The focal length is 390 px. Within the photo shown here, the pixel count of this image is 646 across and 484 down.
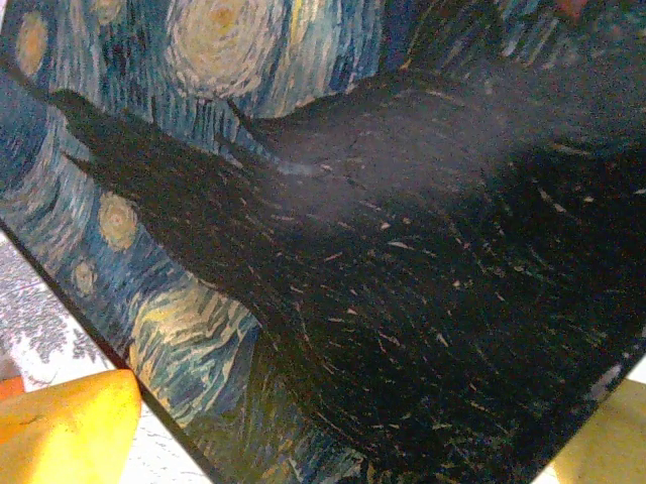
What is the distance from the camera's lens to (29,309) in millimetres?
286

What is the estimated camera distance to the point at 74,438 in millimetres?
72

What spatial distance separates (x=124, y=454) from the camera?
0.294 ft

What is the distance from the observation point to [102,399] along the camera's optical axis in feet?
0.265

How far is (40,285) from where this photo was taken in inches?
10.95

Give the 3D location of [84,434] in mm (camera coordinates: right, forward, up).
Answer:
(-47, 75, -37)

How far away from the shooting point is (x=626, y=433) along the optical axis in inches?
2.55

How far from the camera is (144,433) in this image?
0.230 meters

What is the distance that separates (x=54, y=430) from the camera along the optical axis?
67mm

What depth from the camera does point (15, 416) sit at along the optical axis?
0.072m

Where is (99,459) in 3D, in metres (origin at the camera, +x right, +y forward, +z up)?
(-0.046, 0.080, -0.044)
